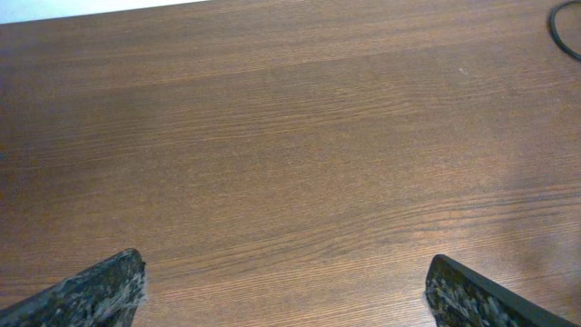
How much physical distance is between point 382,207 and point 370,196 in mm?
20

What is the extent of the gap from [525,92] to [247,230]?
0.449 metres

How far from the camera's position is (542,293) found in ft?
1.122

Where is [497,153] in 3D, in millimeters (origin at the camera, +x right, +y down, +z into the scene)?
(282, -15, 400)

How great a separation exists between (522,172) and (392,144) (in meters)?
0.177

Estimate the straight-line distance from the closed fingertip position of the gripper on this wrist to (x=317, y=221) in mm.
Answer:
275

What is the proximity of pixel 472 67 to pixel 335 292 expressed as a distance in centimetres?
38.8

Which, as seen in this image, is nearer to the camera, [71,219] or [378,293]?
[378,293]

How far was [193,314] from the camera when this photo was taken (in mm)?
329

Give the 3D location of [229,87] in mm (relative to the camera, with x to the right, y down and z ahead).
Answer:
(-90, -111, 427)

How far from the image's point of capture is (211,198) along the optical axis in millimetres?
373

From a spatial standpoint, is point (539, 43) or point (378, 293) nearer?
point (378, 293)

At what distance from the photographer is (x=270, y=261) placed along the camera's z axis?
0.349 meters

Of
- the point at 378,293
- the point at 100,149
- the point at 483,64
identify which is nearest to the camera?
the point at 378,293

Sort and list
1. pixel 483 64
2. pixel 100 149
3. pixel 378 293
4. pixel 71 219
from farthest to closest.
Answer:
1. pixel 483 64
2. pixel 100 149
3. pixel 71 219
4. pixel 378 293

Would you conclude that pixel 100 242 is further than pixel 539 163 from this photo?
No

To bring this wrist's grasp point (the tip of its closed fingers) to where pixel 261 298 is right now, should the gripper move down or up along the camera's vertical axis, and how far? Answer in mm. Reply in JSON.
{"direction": "down", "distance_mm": 119}

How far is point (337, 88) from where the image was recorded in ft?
1.410

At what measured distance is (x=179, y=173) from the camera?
38.4 centimetres

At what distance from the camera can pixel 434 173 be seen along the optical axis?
38.9 centimetres

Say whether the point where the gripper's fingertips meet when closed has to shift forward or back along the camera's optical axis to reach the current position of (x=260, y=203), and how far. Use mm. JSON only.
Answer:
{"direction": "forward", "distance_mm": 277}

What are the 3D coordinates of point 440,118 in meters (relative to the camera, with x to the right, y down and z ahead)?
(0.212, -0.065, 0.416)

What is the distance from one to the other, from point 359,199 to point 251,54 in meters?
0.267

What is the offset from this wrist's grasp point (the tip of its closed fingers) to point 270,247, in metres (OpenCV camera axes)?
(-0.023, 0.066, 0.259)

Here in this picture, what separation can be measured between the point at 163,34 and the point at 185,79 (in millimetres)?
93

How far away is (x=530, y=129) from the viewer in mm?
413

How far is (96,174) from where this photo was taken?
381 mm
